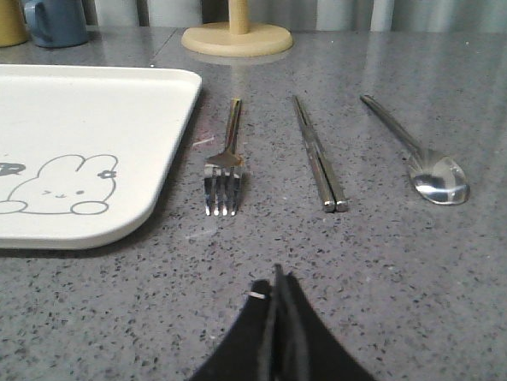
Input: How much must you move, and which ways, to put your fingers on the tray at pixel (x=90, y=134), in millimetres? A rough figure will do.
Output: You'd move 141 millimetres left, 1 millimetre up and 219 millimetres forward.
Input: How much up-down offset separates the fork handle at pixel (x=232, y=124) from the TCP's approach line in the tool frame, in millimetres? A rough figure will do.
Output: It's 5 millimetres up.
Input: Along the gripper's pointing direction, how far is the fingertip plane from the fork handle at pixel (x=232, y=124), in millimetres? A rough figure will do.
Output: 243 millimetres ahead.
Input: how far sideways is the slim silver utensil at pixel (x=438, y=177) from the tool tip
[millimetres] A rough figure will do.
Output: Around 106 millimetres right.
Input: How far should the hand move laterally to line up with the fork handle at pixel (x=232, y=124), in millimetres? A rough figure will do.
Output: Roughly 34 millimetres left for the fork handle at pixel (x=232, y=124).
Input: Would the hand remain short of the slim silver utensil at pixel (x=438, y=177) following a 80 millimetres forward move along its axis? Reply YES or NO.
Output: YES.
